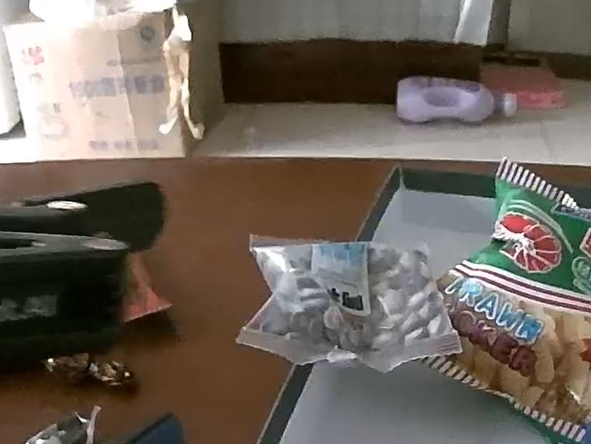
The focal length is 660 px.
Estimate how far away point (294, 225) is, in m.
0.44
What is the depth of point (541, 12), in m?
2.20
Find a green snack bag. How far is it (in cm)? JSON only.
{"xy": [557, 308], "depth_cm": 26.2}
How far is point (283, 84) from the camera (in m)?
1.97
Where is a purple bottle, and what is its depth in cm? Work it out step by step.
Pixel: (424, 98)
Edges: (397, 100), (516, 100)
Apparent span = 516 - 397 = 119 px
Actual span ≈ 34.8 cm
Distance = focal length * actual span / apparent span = 660 * 34.8 / 119 = 193.0 cm
